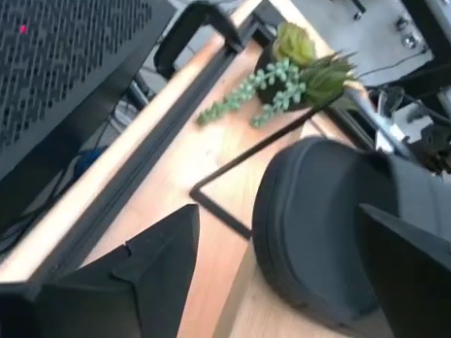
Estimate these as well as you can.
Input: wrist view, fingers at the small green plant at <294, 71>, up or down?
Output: up
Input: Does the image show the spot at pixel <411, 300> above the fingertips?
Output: no
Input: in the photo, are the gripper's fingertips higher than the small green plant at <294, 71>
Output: no
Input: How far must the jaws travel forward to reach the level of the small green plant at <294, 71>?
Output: about 11.4 inches
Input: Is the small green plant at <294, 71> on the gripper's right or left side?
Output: right
